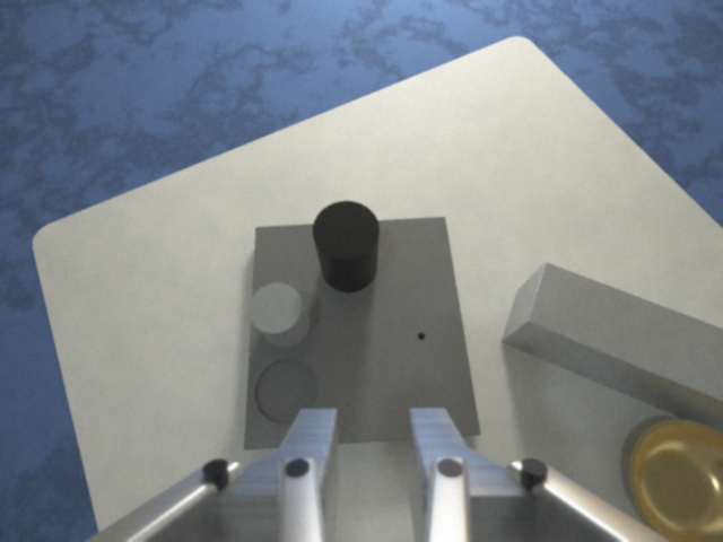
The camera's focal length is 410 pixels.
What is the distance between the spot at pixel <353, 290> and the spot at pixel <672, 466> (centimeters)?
25.2 centimeters.
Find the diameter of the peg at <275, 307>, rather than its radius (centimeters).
3.5 centimeters.
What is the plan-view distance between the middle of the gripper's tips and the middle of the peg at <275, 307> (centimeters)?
10.6 centimeters.
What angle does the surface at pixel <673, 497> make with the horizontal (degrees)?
0 degrees.
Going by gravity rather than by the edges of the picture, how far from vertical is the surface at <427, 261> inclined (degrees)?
90 degrees.
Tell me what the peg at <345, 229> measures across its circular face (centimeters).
4.5 centimeters.
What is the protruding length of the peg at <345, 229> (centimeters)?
6.1 centimeters.
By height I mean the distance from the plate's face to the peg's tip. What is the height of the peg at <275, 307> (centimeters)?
4.1 centimeters.
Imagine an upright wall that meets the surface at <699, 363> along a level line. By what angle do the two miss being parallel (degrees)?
90 degrees.
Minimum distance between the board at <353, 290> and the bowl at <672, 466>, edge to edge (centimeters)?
9.3 centimeters.
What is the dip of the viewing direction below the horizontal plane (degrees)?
66 degrees.
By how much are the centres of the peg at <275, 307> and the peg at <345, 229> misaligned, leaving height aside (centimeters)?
6.7 centimeters.
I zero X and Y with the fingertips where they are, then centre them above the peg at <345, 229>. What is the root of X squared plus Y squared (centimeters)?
13.5 centimeters.
